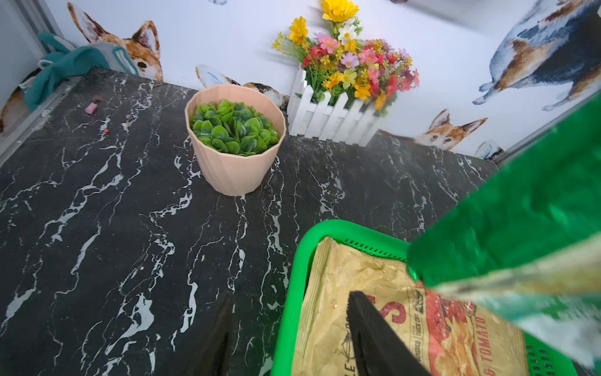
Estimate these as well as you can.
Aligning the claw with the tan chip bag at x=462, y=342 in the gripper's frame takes 20.3 cm to the right and 18.6 cm down.
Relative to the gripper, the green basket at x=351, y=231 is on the right.
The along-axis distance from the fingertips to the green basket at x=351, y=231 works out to 16.0 cm.
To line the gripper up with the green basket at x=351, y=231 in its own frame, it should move 7.6 cm to the right and 9.1 cm down.
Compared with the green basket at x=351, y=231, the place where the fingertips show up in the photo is lower.
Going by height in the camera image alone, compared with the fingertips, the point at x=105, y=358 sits lower.
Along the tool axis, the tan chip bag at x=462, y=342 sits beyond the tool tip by 8.2 cm.
